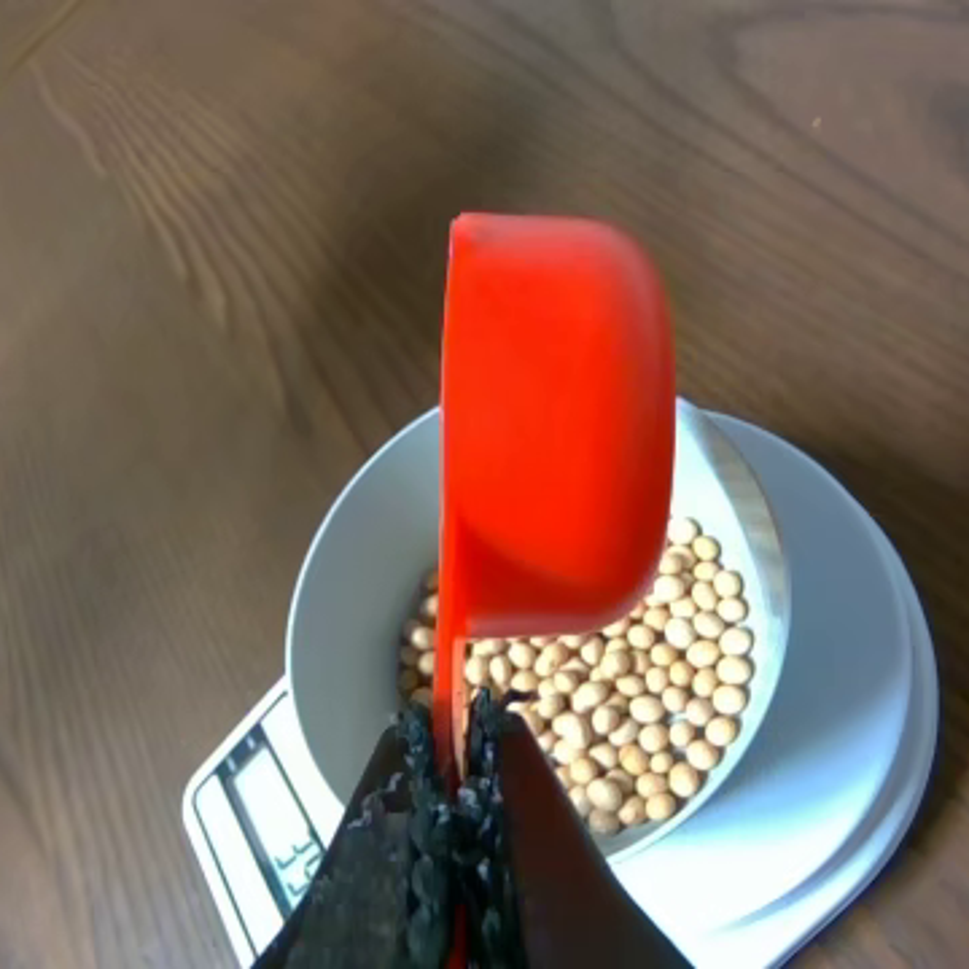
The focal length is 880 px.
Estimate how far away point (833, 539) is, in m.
0.214
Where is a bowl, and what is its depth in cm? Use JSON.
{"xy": [375, 542], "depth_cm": 23.9}
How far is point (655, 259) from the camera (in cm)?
33.1
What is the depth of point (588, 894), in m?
0.060
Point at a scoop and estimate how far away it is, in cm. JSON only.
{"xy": [555, 378], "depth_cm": 10.2}
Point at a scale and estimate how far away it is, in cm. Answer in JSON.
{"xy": [746, 878], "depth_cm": 19.2}
